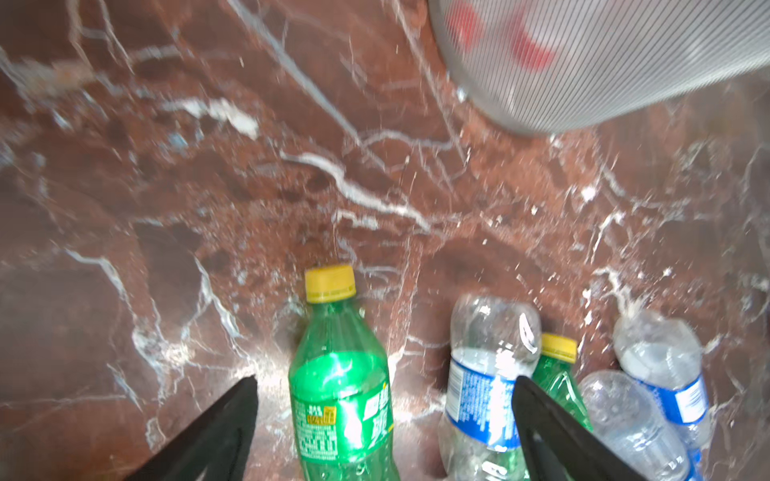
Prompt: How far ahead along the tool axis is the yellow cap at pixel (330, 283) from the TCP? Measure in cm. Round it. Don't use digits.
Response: Seven centimetres

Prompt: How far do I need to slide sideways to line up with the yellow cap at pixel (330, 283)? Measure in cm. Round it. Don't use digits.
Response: Three centimetres left

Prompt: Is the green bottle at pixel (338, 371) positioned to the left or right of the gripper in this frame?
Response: Left

